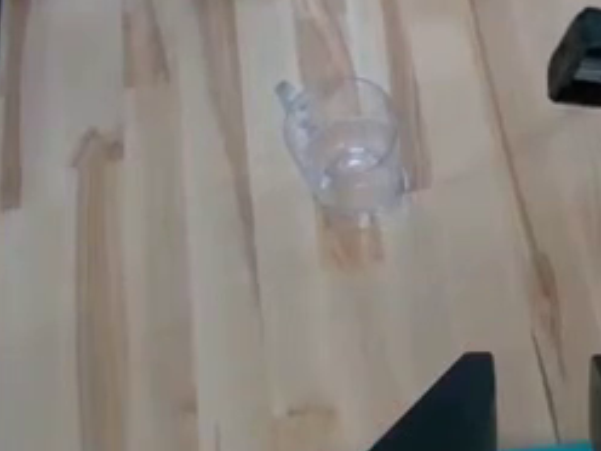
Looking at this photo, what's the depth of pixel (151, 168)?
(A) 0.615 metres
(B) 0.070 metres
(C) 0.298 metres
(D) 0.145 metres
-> A
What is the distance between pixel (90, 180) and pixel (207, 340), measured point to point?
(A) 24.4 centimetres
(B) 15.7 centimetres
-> B
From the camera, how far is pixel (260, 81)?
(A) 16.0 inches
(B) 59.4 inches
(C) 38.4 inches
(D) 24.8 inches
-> D
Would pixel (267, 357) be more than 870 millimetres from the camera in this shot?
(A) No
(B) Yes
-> A
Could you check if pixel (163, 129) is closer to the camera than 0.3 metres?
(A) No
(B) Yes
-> A
